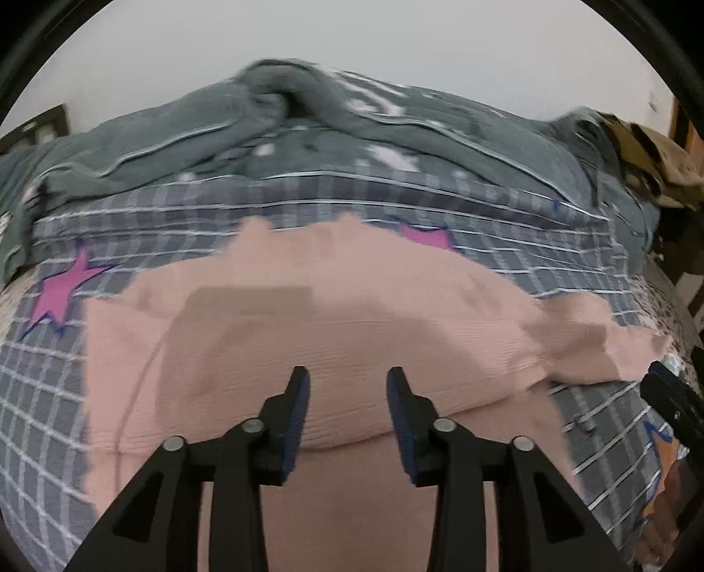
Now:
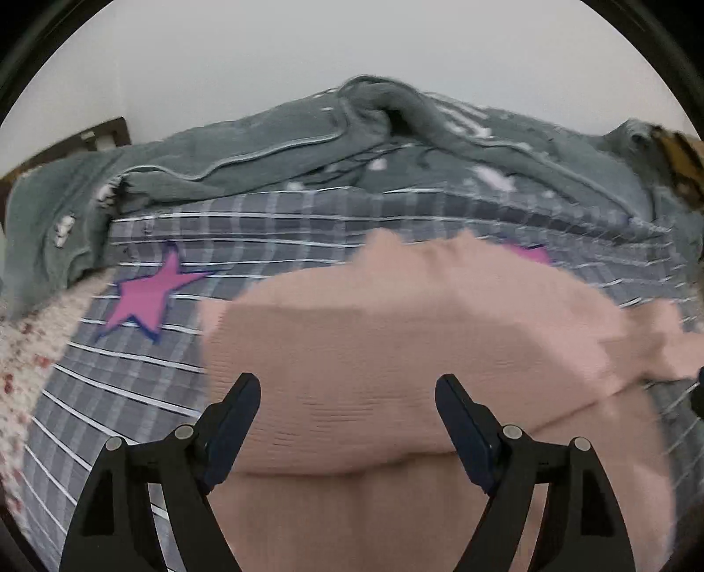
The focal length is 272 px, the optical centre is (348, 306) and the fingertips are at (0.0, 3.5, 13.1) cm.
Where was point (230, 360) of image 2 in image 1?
[105, 352]
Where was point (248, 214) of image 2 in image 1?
[140, 209]
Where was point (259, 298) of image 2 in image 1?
[133, 292]
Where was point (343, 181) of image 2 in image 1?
[230, 168]
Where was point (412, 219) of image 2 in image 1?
[295, 203]
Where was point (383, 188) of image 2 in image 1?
[265, 174]
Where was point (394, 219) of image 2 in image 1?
[276, 204]
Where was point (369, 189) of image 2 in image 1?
[252, 176]
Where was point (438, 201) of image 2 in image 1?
[322, 184]
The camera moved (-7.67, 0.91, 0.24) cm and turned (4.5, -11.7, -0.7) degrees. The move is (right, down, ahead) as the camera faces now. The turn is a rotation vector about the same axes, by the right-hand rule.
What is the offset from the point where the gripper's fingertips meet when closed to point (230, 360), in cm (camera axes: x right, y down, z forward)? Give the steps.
Match in image 1: (105, 352)
Lens distortion: too large to triangulate
Depth ≈ 18.1 cm
Right of the camera ≈ -8.5 cm
Down from the camera ≈ 3.9 cm
Offset = (right, down, depth) - fingertips = (-8.5, 3.9, 18.1) - (0.0, 3.5, 13.1) = (-8.5, 0.4, 5.0) cm
Would closing now pinch that exact spot? no
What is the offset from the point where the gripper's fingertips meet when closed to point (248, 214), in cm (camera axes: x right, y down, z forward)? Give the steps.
Match in image 1: (140, 209)
Lens distortion: too large to triangulate
Depth ≈ 29.1 cm
Right of the camera ≈ -11.7 cm
Down from the camera ≈ -10.8 cm
Offset = (right, down, depth) - fingertips = (-11.7, -10.8, 29.1) - (0.0, 3.5, 13.1) = (-11.7, -14.3, 16.0) cm
Would closing now pinch that exact spot? no
